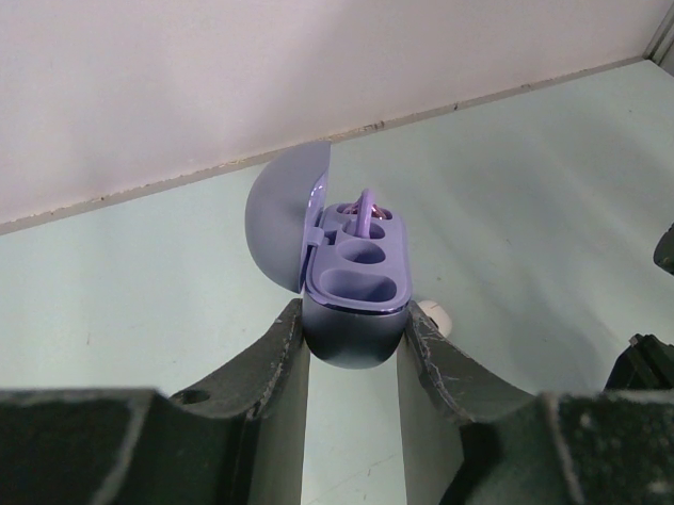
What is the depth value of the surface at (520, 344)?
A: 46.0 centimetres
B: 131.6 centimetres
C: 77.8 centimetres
A
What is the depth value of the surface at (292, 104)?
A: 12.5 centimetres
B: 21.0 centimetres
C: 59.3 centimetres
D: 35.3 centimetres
C
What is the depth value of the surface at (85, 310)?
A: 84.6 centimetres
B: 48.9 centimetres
B
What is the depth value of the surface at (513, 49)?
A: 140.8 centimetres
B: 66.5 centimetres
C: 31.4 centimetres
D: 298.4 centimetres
B
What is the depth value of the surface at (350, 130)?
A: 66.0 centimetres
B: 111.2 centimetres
A
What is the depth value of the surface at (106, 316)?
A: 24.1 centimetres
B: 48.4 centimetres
B
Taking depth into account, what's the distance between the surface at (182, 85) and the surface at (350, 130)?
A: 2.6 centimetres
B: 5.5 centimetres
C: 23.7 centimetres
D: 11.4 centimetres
C
